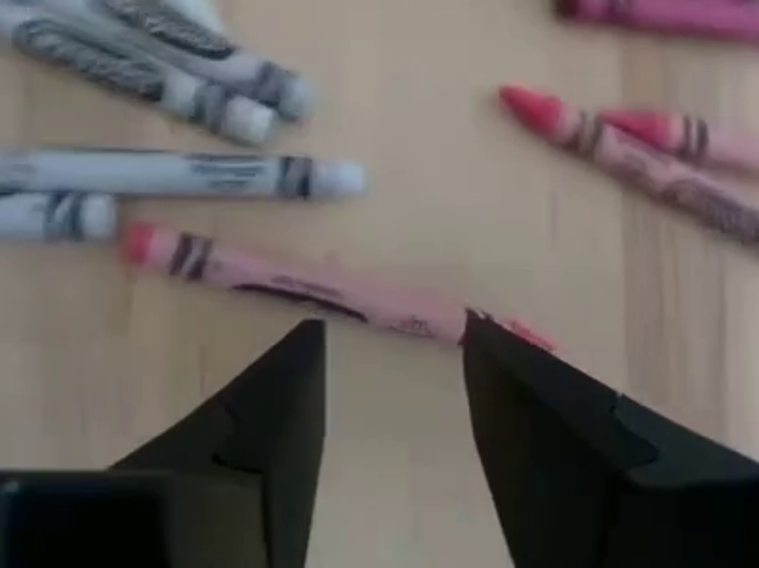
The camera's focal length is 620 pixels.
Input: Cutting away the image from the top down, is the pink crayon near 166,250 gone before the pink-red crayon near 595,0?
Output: No.
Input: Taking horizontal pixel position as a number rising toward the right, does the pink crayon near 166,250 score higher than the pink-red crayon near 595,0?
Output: No.
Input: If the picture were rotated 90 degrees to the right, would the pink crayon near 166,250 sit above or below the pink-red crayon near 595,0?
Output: Above.
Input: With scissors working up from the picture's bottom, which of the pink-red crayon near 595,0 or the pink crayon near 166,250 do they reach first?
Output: The pink crayon.
